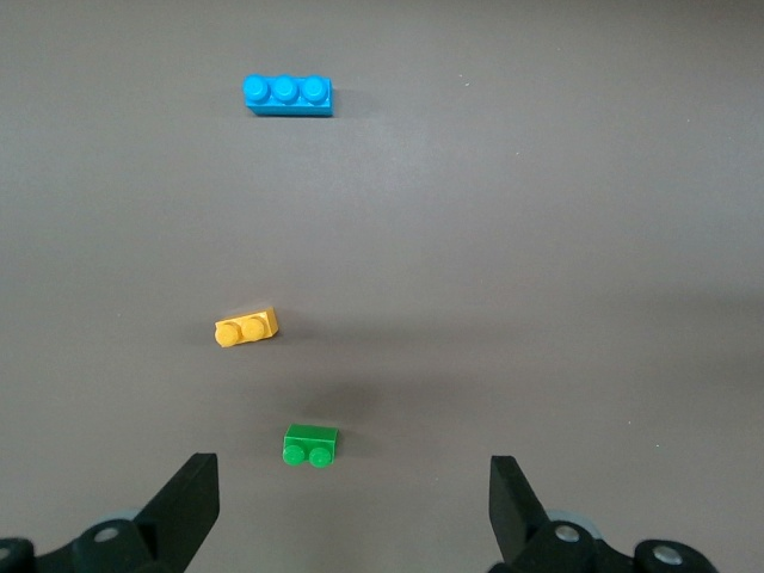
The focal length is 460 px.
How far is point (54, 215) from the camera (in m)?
0.56
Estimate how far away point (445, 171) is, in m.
0.56
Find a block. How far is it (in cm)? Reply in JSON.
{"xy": [282, 94], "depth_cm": 50.1}
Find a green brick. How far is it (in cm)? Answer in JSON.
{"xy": [312, 444], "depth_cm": 56.4}
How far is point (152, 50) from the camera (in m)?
0.53
